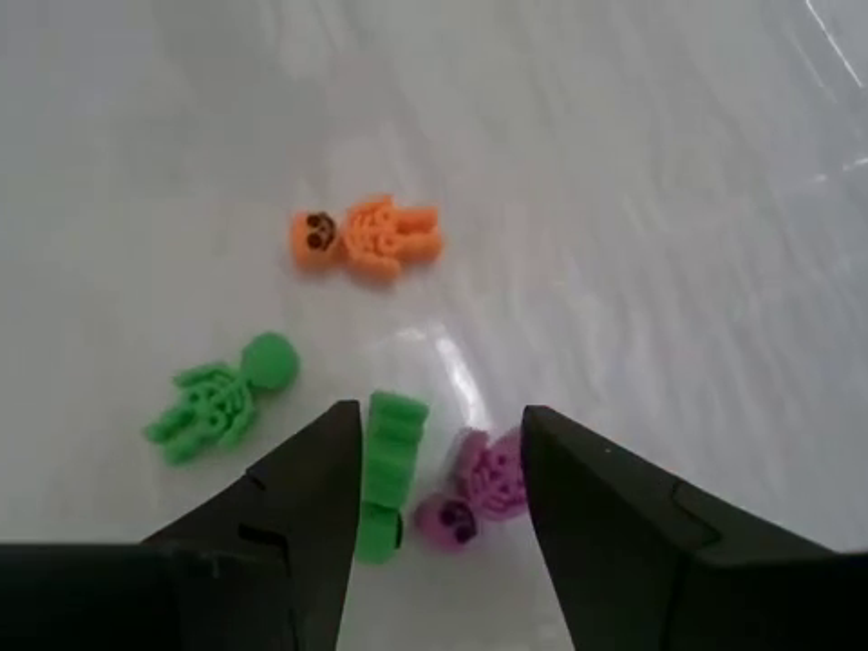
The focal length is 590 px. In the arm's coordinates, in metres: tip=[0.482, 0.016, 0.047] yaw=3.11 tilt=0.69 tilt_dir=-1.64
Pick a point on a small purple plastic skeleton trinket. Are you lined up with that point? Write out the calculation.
Small purple plastic skeleton trinket: at (472, 492)
Where the gripper would land if it went straight down: (438, 445)
Gap right in the image ≈ 0.005 m
Gap up in the image ≈ -0.011 m
Image right, in the arm's axes = (cos(yaw), sin(yaw)) = (cos(3.11), sin(3.11)) = (-1.000, 0.032)
Image up, in the arm's axes = (-sin(yaw), cos(yaw)) = (-0.032, -1.000)
Move = gap right × image right + gap up × image up = 0.005 × (-1.000, 0.032) + (-0.011) × (-0.032, -1.000) = (-0.005, 0.011) m
Target = tip + move = (0.482, 0.016) + (-0.005, 0.011) = (0.477, 0.027) m
Length of the move = √((-0.005)² + 0.011²) = 0.012 m
Lined up (within 0.02 m)? 0.012 < 0.02, so yes
